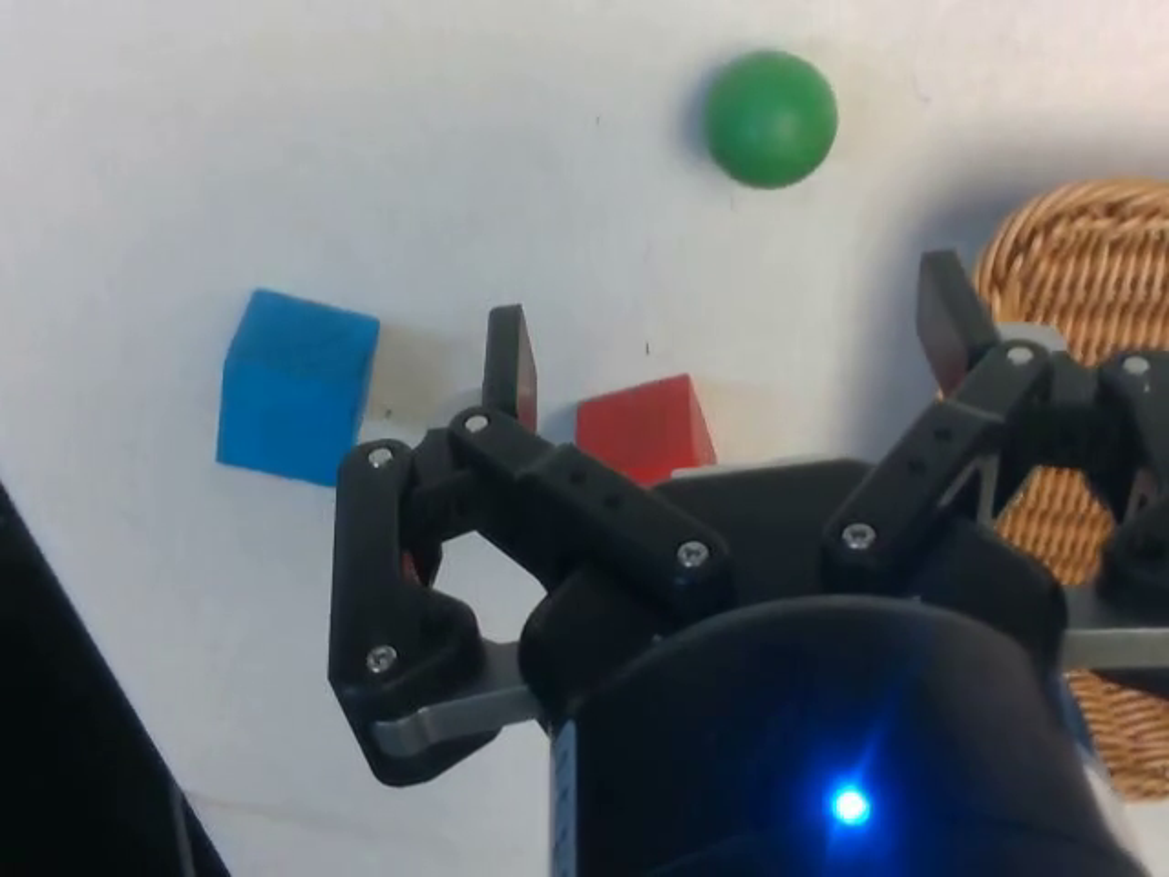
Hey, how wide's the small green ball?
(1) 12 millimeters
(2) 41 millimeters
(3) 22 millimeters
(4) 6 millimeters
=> (2)
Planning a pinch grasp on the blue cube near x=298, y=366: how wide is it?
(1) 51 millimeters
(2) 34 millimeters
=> (1)
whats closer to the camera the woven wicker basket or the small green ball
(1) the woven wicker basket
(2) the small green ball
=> (2)
